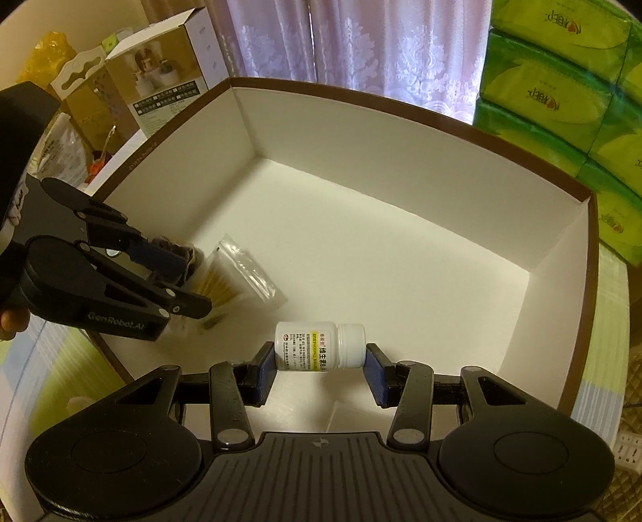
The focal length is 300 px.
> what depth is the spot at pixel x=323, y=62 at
It's about 1.029 metres away.
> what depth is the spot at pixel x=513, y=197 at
It's about 0.184 metres away.
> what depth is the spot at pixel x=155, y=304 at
It's about 0.153 metres away.
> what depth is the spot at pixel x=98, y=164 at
It's about 0.796 metres away.
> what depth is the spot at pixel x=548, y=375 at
It's about 0.119 metres away.
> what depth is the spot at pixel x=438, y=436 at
It's about 0.167 metres away.
